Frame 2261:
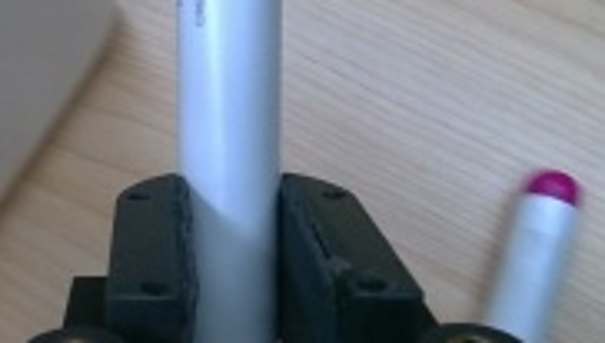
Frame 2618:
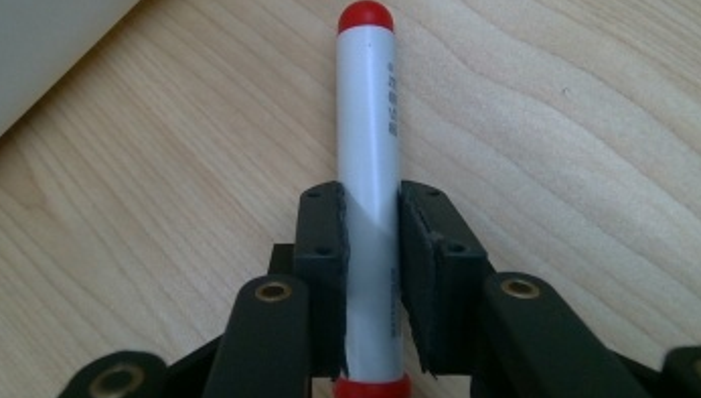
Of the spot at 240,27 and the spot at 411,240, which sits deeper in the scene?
The spot at 240,27 is farther.
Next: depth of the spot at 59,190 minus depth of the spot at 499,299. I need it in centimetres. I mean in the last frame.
Just about 4.7cm.
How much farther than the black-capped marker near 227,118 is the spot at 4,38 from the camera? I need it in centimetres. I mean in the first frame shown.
Around 7.0cm deeper.
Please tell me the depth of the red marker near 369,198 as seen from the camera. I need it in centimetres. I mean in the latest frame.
Maybe 8.6cm.
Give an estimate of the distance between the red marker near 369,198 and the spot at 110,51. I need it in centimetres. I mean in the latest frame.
Roughly 8.8cm.
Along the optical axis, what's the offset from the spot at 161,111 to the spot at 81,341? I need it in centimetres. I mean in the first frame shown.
-15.5cm.
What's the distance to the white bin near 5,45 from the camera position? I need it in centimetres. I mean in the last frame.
That's 8.8cm.
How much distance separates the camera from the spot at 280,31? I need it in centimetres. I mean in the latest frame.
Roughly 12.0cm from the viewpoint.
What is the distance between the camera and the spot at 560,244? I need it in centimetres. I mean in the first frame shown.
Looks like 21.0cm.
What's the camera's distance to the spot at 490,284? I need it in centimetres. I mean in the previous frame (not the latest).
Estimated at 20.8cm.
